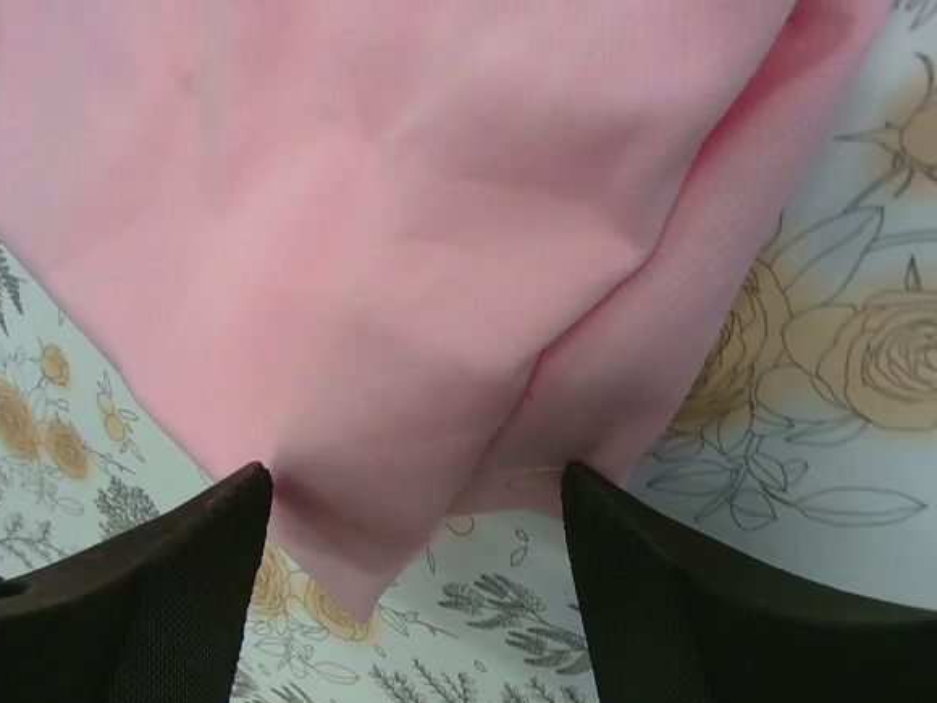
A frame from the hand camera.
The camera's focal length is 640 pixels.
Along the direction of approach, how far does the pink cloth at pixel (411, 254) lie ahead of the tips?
~1.0 inches
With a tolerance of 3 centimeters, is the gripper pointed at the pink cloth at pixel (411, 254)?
No
